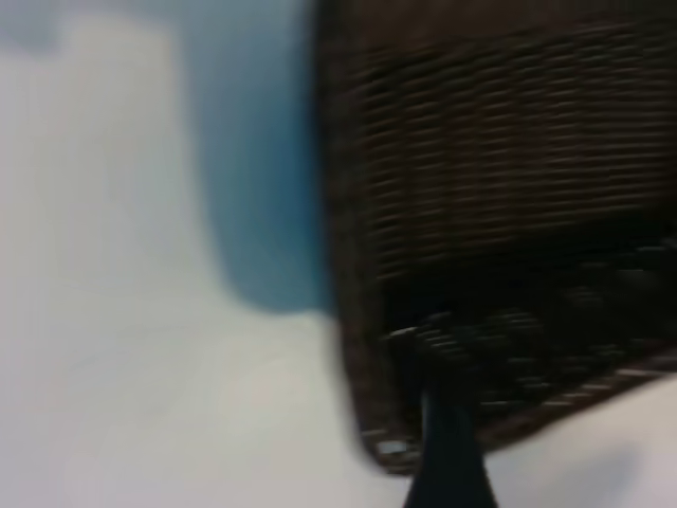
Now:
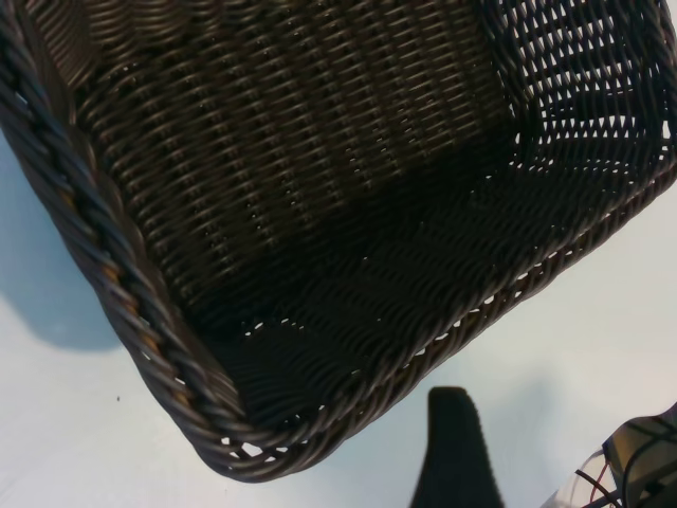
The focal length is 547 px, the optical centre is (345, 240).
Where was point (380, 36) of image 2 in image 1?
[602, 93]
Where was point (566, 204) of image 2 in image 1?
out of view
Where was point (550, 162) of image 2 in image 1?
out of view
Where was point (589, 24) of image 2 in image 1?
out of view
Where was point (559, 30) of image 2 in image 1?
out of view
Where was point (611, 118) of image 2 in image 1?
out of view
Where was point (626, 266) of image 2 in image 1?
out of view
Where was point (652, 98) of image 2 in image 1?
out of view
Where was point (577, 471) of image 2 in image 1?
out of view
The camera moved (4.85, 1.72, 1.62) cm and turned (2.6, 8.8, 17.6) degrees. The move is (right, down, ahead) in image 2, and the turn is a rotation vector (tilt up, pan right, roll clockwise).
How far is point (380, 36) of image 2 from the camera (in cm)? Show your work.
Match in image 1: (602, 93)
Lens distortion: small
Corrected for the turn = (602, 93) rotated by (-2.6, -8.8, -17.6) degrees = (456, 72)
Parallax in x = 456 - 380 = 76 px
Pixels from centre = 456 - 345 = 111 px
Depth = (focal length * move right - pixels from centre * move ahead) / parallax = (547 * 4.85 - 111 * 1.62) / 76 = (2652.95 - 179.82) / 76 = 2473.13 / 76 = 32.5 cm
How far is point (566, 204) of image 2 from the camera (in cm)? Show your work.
Match in image 1: out of view, so can't triangulate
Depth ≈ 29.9 cm
